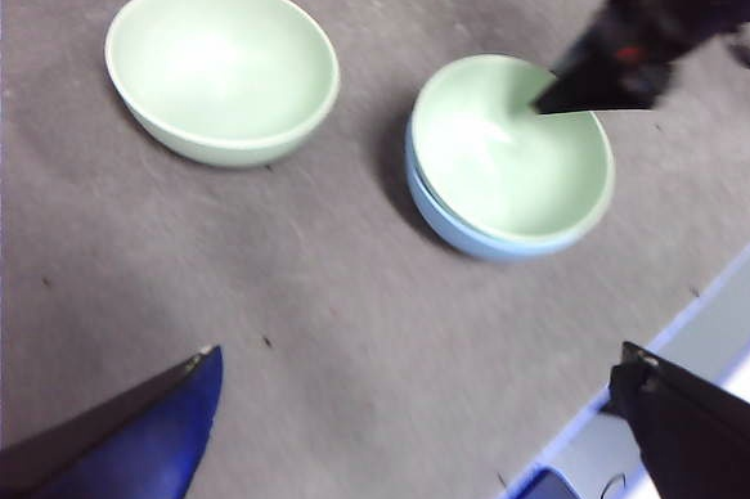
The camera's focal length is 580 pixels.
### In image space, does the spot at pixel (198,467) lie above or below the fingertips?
below

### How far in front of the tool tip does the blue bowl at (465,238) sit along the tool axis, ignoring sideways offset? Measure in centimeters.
23.1 centimeters

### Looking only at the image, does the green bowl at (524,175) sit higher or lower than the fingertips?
higher

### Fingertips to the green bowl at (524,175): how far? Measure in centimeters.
32.4 centimeters

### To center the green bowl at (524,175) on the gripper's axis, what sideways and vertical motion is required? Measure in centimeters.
7.7 centimeters to the right, 3.2 centimeters down

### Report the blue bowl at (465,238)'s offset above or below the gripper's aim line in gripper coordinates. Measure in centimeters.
5.2 centimeters down

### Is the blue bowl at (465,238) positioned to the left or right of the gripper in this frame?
right

